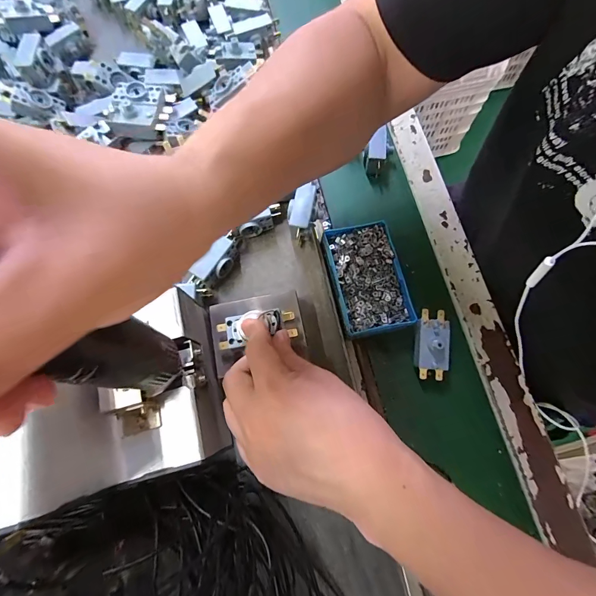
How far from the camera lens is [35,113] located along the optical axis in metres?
0.369

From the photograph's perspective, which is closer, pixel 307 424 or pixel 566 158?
pixel 307 424

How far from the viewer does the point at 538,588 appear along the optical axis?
0.559 feet

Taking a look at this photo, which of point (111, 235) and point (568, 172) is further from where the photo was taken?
point (568, 172)

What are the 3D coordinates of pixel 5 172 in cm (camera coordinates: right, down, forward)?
(-6.9, -3.0, 7.9)

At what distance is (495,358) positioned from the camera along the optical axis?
1.070 feet

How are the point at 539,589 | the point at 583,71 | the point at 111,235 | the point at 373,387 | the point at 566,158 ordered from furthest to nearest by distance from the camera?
the point at 373,387, the point at 566,158, the point at 583,71, the point at 539,589, the point at 111,235

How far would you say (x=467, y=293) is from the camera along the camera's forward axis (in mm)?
346

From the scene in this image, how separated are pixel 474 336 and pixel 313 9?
1.862 feet

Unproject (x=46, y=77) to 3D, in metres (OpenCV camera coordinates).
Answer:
(-0.280, -0.246, 0.375)

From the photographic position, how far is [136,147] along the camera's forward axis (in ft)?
1.171

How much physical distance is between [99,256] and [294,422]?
0.139 m

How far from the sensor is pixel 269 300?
0.992 ft

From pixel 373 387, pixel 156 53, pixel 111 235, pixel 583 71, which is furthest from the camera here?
pixel 156 53

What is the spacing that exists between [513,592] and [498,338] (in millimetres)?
217

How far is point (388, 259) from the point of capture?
0.344 m

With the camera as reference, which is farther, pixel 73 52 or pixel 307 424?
pixel 73 52

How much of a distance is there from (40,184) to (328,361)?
0.890 feet

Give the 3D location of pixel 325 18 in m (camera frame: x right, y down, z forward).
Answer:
(0.019, -0.192, 0.231)

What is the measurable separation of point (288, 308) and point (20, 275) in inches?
9.14

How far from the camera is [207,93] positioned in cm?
36.5

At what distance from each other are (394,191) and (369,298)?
0.147 m

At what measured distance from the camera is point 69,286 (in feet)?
0.259
